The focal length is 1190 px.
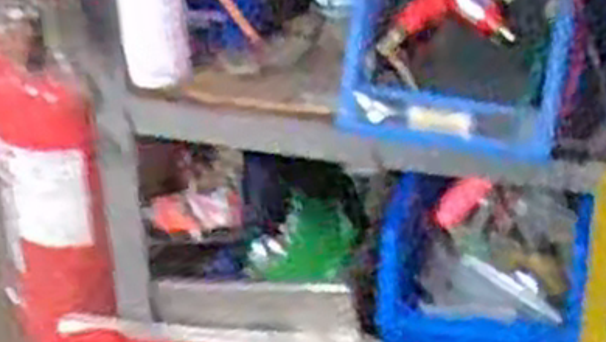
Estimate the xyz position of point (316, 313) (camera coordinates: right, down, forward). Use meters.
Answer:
(0.015, 0.163, 1.364)

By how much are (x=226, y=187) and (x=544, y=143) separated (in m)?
0.414

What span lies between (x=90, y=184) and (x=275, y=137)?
0.715 feet

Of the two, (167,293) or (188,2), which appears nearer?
(188,2)

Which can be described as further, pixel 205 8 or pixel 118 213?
pixel 118 213

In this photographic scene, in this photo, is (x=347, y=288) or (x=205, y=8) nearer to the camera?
(x=205, y=8)

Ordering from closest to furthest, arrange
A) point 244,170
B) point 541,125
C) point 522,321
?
point 541,125 < point 522,321 < point 244,170

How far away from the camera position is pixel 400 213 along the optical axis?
1266 mm

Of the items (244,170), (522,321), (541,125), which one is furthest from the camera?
(244,170)

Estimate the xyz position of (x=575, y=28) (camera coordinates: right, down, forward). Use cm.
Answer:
(26.0, -13.6, 111.4)

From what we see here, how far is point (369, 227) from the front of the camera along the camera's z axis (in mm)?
1339

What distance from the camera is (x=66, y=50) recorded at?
1.241m

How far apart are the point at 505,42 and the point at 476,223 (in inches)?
8.18

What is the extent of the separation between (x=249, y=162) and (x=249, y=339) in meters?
0.211

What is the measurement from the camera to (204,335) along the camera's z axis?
4.594 ft

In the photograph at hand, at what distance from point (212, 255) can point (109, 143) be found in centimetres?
18.6

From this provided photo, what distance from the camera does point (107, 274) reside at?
1.385 metres

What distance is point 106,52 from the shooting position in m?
1.215

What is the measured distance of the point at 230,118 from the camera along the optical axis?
1286mm

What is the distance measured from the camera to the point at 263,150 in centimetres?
131.1

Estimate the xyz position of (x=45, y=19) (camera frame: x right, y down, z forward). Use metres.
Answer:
(-0.261, -0.155, 1.243)

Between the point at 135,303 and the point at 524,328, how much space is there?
0.458 m

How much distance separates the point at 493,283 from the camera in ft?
3.971
